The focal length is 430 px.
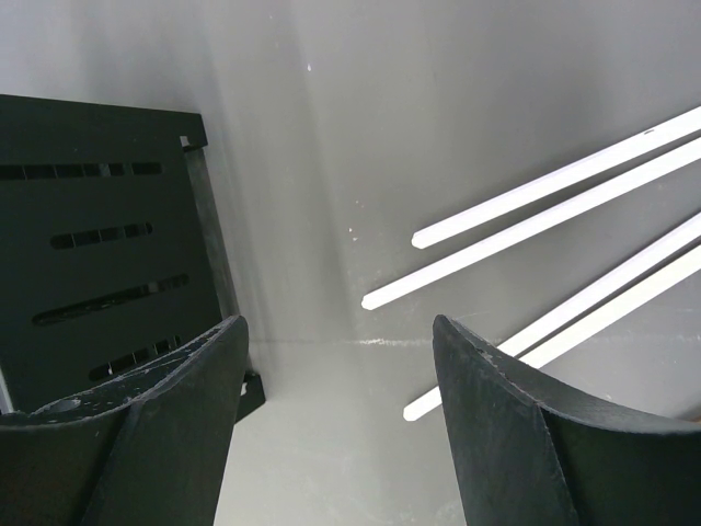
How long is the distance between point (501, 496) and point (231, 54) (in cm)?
24.5

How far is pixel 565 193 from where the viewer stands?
0.545 ft

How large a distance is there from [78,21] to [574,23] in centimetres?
32.4

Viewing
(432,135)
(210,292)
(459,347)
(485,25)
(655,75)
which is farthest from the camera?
(210,292)

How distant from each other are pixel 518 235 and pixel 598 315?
0.044 m

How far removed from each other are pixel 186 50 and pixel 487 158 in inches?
7.57

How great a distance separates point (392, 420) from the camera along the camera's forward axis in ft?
0.768

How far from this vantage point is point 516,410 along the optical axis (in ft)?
0.253

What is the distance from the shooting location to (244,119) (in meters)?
0.243

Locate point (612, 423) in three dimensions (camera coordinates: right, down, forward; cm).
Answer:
(3.8, 2.3, 6.2)

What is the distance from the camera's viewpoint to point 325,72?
210 millimetres

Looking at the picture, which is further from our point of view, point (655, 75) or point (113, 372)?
point (113, 372)

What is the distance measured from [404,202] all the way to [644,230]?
97 millimetres

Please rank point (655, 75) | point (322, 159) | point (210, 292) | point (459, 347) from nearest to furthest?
point (459, 347) → point (655, 75) → point (322, 159) → point (210, 292)

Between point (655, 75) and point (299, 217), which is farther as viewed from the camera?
point (299, 217)

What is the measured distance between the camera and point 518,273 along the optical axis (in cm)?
18.2

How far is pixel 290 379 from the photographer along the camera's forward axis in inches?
10.56

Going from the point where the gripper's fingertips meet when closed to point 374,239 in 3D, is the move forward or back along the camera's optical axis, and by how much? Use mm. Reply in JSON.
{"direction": "forward", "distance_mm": 67}

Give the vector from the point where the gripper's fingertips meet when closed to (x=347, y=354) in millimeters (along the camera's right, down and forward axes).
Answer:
(2, 29, 91)

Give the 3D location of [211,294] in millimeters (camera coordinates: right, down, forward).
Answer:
(-82, 16, 255)

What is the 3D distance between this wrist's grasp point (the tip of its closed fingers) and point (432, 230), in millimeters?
73

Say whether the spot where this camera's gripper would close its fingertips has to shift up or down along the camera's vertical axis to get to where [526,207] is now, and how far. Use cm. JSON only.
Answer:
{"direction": "up", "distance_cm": 4.4}

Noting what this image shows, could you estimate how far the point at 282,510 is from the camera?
0.302m

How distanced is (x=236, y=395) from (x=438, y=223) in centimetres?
11.5

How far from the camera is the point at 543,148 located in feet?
0.550

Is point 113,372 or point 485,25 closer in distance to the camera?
point 485,25

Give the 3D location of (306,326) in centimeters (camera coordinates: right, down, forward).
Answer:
(-2.6, 3.5, 25.1)
